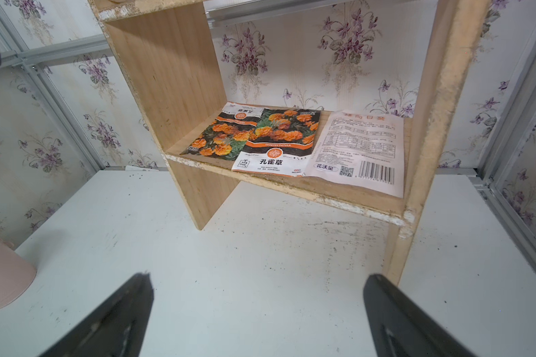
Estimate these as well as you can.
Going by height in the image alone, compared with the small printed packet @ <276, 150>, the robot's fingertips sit lower.
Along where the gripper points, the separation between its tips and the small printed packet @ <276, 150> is 10 inches.
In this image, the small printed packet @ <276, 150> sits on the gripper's right.
